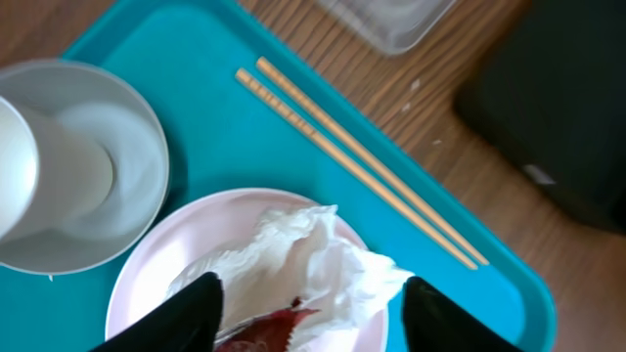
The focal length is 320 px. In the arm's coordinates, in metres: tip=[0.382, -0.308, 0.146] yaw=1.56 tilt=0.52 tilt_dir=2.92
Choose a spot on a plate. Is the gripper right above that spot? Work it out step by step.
Plate: pixel (137, 274)
Going straight down, the gripper lands at: (292, 241)
Error right in the image ≈ -0.105 m
Error up in the image ≈ -0.027 m
Image right, in the arm's axes = (cos(yaw), sin(yaw)) = (cos(1.56), sin(1.56)) = (0.011, 1.000)
Image up, in the arm's axes = (-sin(yaw), cos(yaw)) = (-1.000, 0.011)
Move = error right * image right + error up * image up = -0.105 * (0.011, 1.000) + (-0.027) * (-1.000, 0.011) = (0.026, -0.105) m
Goal = tip + move = (0.382, -0.308) + (0.026, -0.105) = (0.408, -0.413) m
Length of the move = sqrt(0.026^2 + (-0.105)^2) = 0.108 m
Lined up (within 0.02 m)? 0.108 >= 0.02, so no
